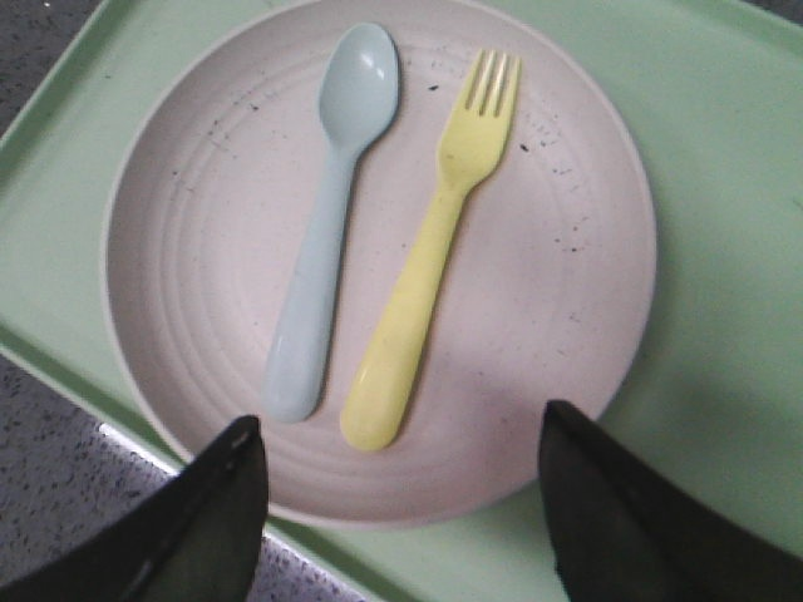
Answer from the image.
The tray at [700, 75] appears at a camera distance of 25 centimeters.
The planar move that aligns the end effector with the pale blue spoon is 2 centimeters to the left and 5 centimeters up.
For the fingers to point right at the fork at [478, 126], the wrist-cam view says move up.
